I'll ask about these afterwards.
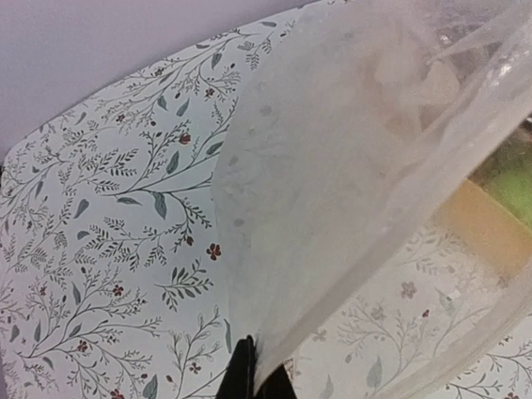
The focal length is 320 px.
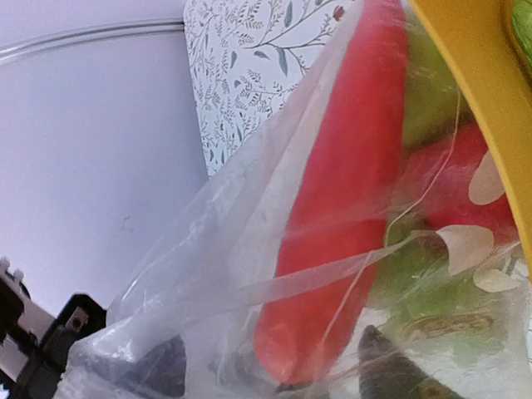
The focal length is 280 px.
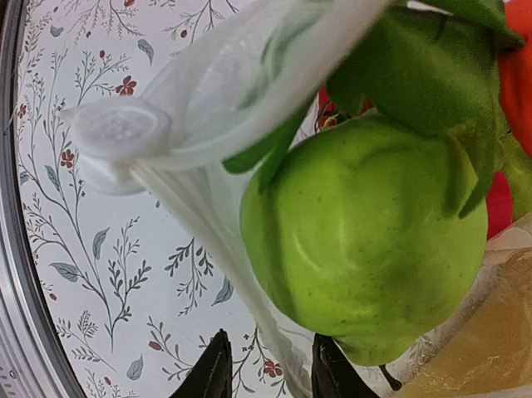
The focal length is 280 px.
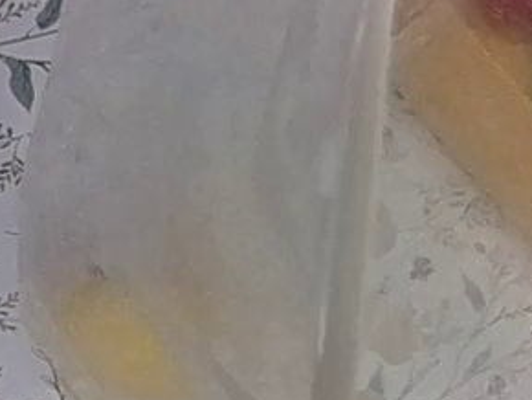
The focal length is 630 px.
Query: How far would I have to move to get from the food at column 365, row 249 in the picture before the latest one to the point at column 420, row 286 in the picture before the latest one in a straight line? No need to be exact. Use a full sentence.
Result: Going straight from the food at column 365, row 249 in the picture before the latest one to the point at column 420, row 286 in the picture before the latest one covers 20 millimeters.
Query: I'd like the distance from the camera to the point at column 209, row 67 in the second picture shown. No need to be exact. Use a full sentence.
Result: The range from the camera to the point at column 209, row 67 in the second picture shown is 475 millimeters.
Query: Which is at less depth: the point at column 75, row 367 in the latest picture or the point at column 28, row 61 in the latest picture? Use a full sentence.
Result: Of the point at column 75, row 367 in the latest picture and the point at column 28, row 61 in the latest picture, the lower depth value goes to the point at column 75, row 367 in the latest picture.
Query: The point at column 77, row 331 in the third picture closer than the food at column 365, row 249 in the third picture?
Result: nope
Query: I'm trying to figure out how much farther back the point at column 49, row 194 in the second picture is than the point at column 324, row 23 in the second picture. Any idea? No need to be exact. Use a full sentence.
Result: The extra depth of the point at column 49, row 194 in the second picture over the point at column 324, row 23 in the second picture is 268 millimeters.
